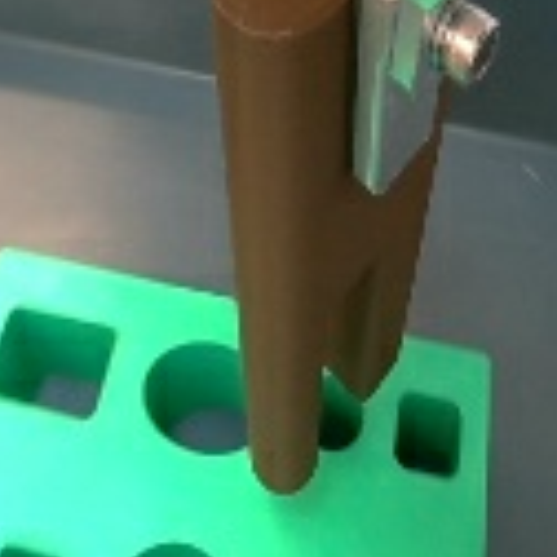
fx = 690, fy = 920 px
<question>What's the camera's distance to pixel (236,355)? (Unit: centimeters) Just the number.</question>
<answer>30.8</answer>
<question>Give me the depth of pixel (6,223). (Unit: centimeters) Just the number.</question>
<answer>40.1</answer>
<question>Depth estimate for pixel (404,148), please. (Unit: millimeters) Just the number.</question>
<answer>136</answer>
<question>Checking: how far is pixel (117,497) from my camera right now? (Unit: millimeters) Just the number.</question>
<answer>279</answer>
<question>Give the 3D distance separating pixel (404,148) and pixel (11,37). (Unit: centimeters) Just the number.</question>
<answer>40.4</answer>
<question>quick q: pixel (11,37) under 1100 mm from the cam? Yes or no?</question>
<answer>yes</answer>
